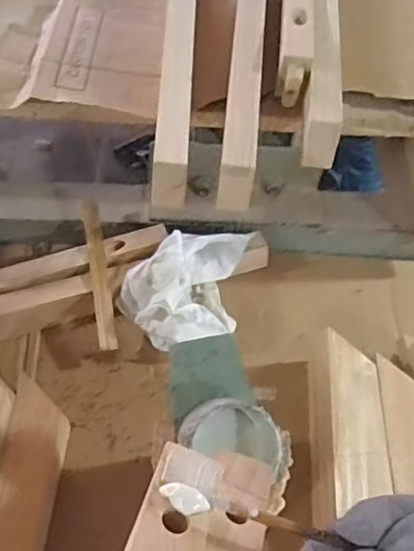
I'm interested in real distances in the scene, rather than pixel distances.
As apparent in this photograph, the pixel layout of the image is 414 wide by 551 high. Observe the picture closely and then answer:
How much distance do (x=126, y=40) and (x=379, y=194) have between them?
0.43 meters

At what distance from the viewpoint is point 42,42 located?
0.69 m

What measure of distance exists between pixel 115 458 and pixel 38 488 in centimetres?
11.6

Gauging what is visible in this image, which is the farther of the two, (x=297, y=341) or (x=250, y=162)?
(x=297, y=341)

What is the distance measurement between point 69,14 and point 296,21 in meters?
0.26

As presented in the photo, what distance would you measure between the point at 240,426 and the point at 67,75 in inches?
15.97

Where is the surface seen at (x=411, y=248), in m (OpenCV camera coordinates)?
(0.304, -0.037, 0.898)

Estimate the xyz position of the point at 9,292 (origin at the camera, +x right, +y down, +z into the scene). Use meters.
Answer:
(-0.251, 0.023, 0.745)

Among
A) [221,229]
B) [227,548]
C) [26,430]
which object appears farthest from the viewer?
[221,229]

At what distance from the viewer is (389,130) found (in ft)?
2.24

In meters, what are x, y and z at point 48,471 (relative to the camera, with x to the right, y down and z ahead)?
(-0.167, 0.206, 0.594)

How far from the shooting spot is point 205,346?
0.54 meters

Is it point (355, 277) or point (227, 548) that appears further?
point (355, 277)

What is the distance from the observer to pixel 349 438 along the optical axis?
2.011ft

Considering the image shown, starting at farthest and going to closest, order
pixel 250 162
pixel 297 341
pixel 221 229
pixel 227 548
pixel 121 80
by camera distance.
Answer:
pixel 221 229 → pixel 297 341 → pixel 121 80 → pixel 250 162 → pixel 227 548

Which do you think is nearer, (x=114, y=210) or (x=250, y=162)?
(x=250, y=162)

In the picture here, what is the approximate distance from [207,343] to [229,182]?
0.479 ft

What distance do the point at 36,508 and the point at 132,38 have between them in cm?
53.7

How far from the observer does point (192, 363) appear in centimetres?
53.4

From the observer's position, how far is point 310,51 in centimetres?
60.4

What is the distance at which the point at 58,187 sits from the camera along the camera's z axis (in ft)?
2.80

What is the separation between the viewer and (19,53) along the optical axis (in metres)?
0.68

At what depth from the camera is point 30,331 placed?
752 mm
